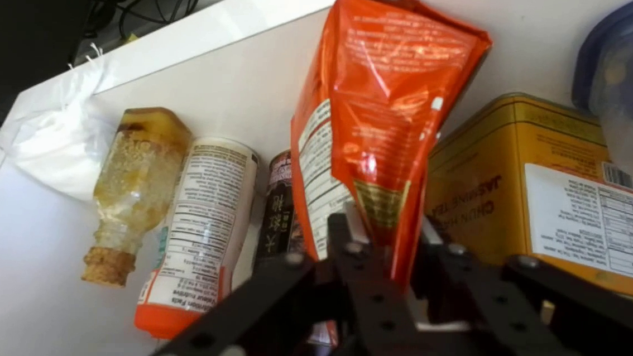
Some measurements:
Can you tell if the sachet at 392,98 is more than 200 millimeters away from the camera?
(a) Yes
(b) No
(b) No

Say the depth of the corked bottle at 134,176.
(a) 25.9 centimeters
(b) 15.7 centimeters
(a) 25.9 centimeters

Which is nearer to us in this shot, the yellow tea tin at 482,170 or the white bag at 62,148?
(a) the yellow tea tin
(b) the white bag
(a) the yellow tea tin

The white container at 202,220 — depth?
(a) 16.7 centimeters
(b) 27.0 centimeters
(b) 27.0 centimeters

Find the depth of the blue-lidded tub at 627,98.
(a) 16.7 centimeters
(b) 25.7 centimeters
(a) 16.7 centimeters

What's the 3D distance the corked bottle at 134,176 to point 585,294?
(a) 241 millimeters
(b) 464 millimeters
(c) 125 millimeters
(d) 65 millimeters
(a) 241 millimeters

